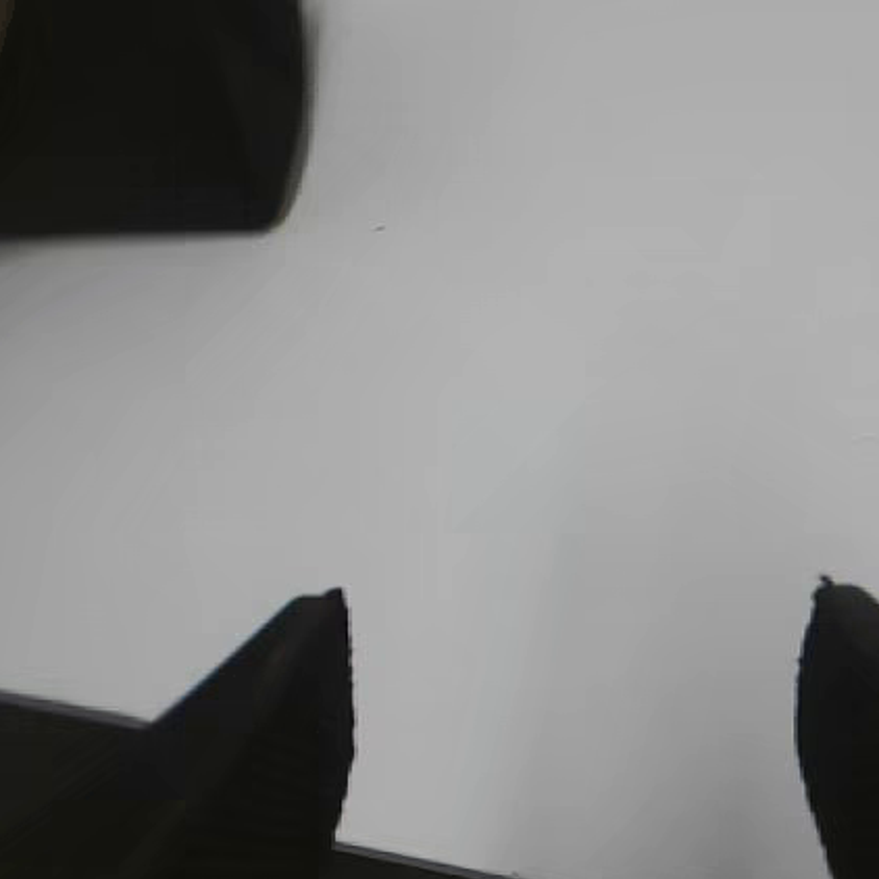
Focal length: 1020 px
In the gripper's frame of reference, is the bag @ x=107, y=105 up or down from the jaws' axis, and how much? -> up by 3.5 centimeters
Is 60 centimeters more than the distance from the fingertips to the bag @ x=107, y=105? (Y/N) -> Y
